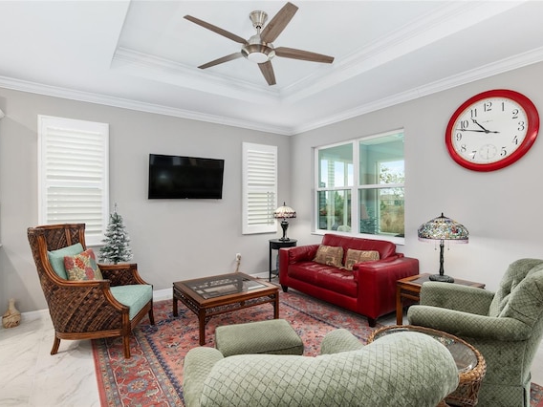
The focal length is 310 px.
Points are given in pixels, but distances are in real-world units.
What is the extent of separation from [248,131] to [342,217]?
2178mm

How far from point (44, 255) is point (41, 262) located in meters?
0.06

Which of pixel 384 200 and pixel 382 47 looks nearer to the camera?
pixel 382 47

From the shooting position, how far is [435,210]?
143 inches

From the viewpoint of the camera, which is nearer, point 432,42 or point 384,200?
point 432,42

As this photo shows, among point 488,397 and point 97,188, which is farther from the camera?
point 97,188

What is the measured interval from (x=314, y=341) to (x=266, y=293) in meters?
0.67

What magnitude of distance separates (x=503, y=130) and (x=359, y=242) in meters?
2.10

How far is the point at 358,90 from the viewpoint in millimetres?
3781

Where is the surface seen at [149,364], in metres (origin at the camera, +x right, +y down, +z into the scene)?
(-1.02, 1.35, 2.63)

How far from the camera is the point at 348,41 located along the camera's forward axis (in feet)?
10.0

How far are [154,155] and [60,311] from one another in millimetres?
2335

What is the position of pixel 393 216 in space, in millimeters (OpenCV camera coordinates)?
(1687, 178, 4219)

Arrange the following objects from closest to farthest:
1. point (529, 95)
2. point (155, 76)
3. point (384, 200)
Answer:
point (529, 95)
point (155, 76)
point (384, 200)

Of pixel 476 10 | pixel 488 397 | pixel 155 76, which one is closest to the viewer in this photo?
pixel 488 397

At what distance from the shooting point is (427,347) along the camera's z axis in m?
0.82

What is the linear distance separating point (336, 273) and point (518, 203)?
2.05 meters

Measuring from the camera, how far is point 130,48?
3229mm

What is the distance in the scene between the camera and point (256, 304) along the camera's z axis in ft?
10.6

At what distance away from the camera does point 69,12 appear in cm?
238

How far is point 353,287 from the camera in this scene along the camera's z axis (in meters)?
3.46

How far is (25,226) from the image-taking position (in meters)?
3.70

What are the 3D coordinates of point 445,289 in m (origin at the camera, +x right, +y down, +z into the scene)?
(1.38, 0.68, 2.42)
